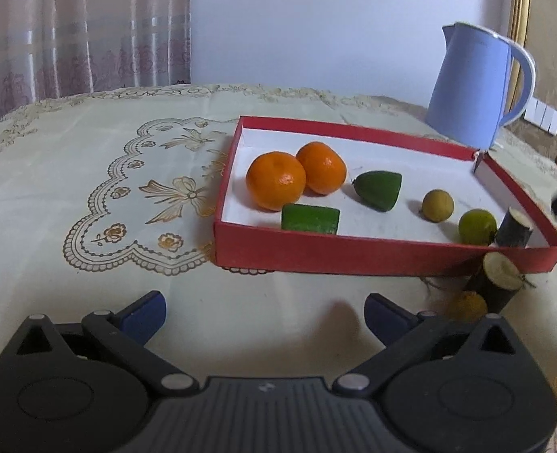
Input: Report the depth difference of the point at x=96, y=123 with respect to the point at x=491, y=255. Answer in m.
Output: 0.192 metres
Input: From the red tray seen at x=355, y=253, how far is the point at x=195, y=25? Answer in m.
Output: 1.280 metres
Input: Pick the farther one: the point at x=195, y=25 or the point at x=449, y=246.
Output: The point at x=195, y=25
Input: How far is the red tray seen at x=355, y=253 from where the picture was taken? Answer in m.
Output: 0.171 metres
Input: Looking at this photo, what's the depth of the worktop seen at x=72, y=249? Answer in m.
Output: 0.174 metres
Input: Which is farther from the spot the photo was taken from, the point at x=451, y=172 or the point at x=221, y=343?
Output: The point at x=451, y=172
Input: The point at x=158, y=36 — depth? Answer in m.
Output: 0.963 metres
